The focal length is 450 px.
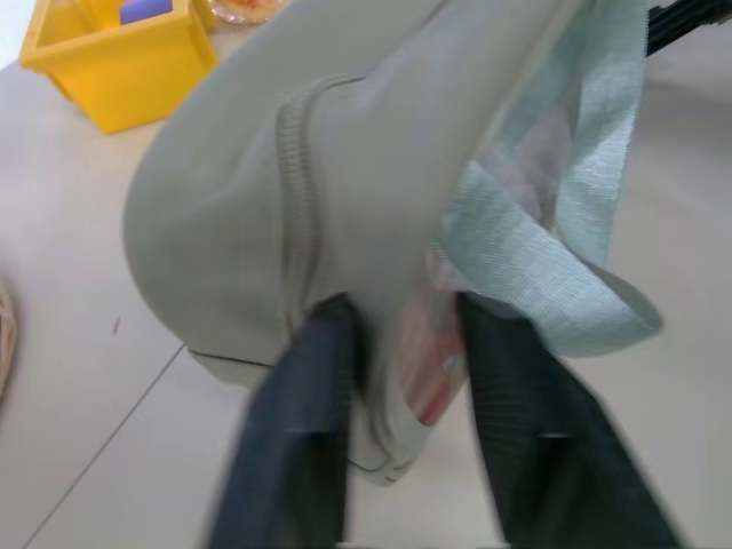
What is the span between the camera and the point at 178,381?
239 mm

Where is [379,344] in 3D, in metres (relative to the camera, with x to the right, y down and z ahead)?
(0.003, 0.014, 0.090)

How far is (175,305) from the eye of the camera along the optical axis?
113 millimetres

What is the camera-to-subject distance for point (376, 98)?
0.300ft

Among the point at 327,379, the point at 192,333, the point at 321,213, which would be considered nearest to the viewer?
the point at 327,379

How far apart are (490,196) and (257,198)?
0.05 meters

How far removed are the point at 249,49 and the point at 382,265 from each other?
0.08 meters

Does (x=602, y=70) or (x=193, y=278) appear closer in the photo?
(x=193, y=278)

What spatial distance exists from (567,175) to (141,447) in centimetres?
23.6

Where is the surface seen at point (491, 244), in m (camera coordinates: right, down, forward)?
(0.029, -0.007, 0.104)

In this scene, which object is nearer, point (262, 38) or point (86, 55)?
point (262, 38)

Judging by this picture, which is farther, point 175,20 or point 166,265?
point 175,20

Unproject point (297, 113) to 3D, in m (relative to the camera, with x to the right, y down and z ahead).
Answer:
(-0.014, -0.033, 0.090)

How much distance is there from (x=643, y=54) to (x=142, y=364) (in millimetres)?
275

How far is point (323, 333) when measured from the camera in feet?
0.26

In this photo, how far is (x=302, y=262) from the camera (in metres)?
0.10

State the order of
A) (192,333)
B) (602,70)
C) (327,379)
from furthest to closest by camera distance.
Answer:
(602,70) → (192,333) → (327,379)

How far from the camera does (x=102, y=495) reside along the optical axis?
0.21m

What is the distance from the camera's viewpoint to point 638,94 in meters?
0.17

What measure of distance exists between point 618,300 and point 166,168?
108 millimetres

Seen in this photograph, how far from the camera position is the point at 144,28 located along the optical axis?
0.30 meters

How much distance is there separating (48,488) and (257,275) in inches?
8.09

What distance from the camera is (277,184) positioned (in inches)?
3.55
